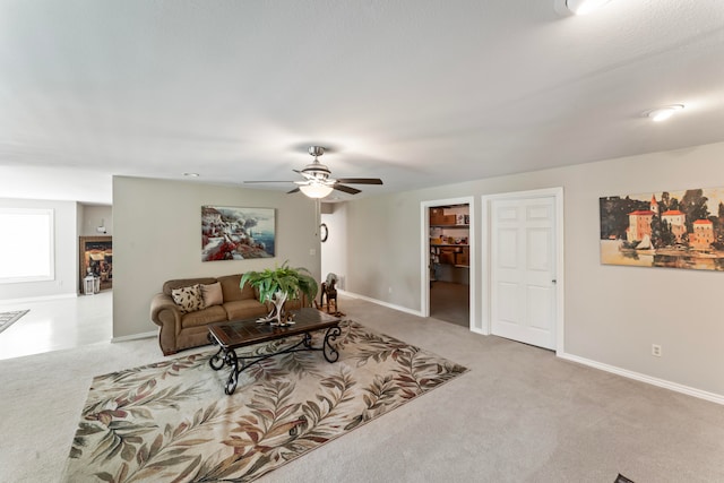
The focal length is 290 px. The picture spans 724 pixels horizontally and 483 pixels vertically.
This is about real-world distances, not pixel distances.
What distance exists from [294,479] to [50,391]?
286cm

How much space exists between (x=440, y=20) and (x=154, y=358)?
15.0ft

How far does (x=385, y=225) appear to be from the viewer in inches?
249

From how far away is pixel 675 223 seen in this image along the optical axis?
9.70 ft

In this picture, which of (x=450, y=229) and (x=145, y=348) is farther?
(x=450, y=229)

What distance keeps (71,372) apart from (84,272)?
6.00 metres

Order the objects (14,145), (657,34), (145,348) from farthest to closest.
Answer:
(145,348) > (14,145) > (657,34)

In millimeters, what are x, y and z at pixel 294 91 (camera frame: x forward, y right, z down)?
(1771, -410, -917)

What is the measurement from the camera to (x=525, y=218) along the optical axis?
4.13 metres

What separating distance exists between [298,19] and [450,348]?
395 cm

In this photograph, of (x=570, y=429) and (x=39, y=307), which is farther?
(x=39, y=307)

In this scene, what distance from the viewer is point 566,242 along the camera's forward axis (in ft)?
12.1

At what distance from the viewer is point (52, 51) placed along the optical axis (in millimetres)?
1374

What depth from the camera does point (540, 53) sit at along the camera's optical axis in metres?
1.39

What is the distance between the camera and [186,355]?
12.4 ft

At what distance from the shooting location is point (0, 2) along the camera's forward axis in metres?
1.08

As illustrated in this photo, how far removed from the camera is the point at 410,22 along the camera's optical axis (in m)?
1.19

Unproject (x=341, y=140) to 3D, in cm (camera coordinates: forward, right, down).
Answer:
(268, -19, -93)

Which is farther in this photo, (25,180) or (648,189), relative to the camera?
(25,180)

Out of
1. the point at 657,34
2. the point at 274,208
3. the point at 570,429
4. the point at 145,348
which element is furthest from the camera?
the point at 274,208

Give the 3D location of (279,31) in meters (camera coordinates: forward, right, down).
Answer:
(1.25, -0.35, -0.91)

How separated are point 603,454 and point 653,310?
1881 mm

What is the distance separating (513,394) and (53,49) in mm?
4074
